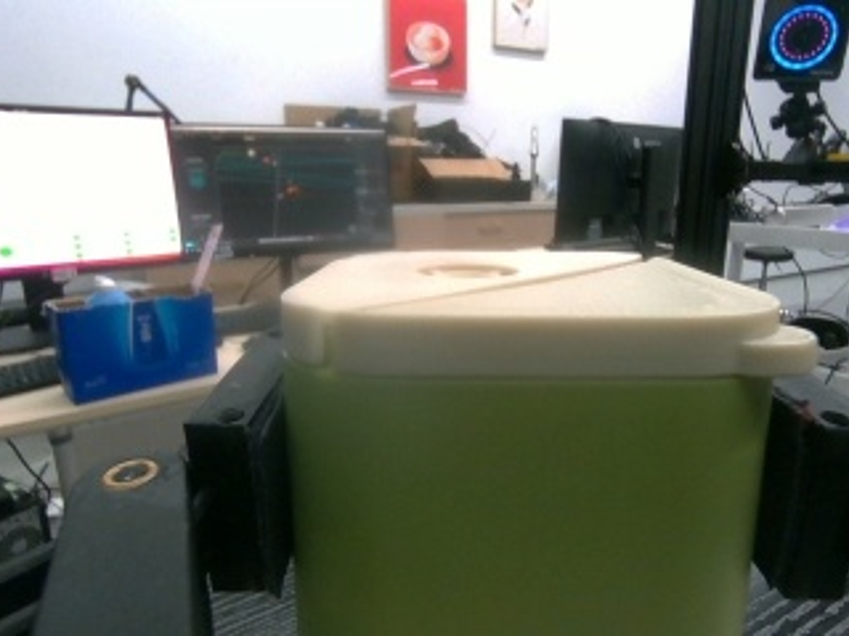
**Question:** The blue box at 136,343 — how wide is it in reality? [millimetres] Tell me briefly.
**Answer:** Side to side, the width of the blue box at 136,343 is about 170 millimetres.

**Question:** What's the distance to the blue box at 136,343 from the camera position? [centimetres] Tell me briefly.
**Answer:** In camera coordinates, the blue box at 136,343 has a depth of 100.4 centimetres.

